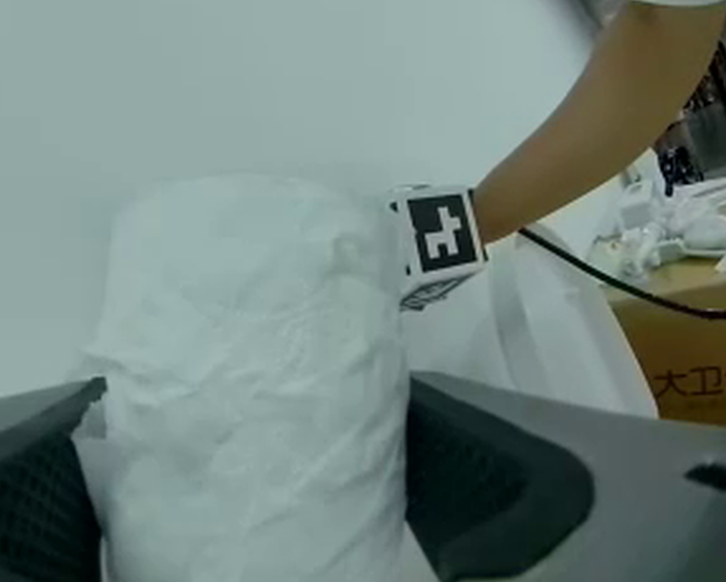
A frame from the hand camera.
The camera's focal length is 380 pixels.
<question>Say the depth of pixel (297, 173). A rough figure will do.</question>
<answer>51 centimetres.</answer>
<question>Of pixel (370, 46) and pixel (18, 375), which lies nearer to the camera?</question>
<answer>Pixel (18, 375).</answer>
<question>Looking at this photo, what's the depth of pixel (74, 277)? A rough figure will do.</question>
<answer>31 centimetres.</answer>
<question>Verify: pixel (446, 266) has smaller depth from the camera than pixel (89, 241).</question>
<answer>Yep.</answer>
